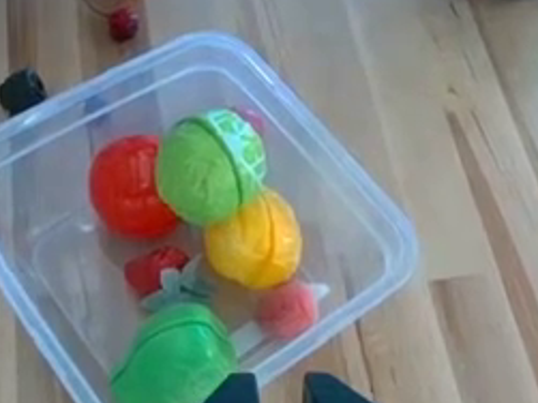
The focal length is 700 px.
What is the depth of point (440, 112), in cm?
43.8
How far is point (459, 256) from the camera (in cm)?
39.7
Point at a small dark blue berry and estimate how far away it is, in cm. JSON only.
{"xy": [22, 91], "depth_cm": 40.2}
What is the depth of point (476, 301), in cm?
38.6
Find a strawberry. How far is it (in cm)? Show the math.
Position in the image: (146, 269)
Endpoints: (128, 284), (186, 255)
Size in pixels = sqrt((186 - 128)^2 + (284 - 255)^2) = 65 px
Real size: about 3.3 cm
Depth = focal length * real size / size in pixels = 700 * 3.3 / 65 = 35.5 cm
